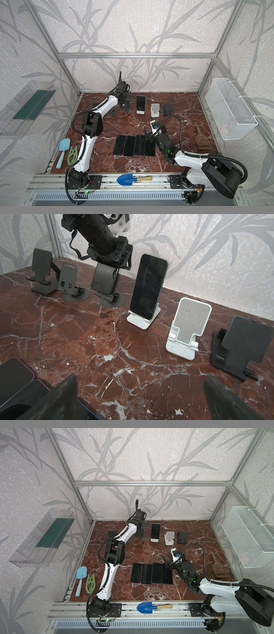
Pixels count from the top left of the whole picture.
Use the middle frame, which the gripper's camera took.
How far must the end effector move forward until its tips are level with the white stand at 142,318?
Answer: 243 millimetres
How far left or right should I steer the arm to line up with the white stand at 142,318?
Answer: 6 millimetres to the right
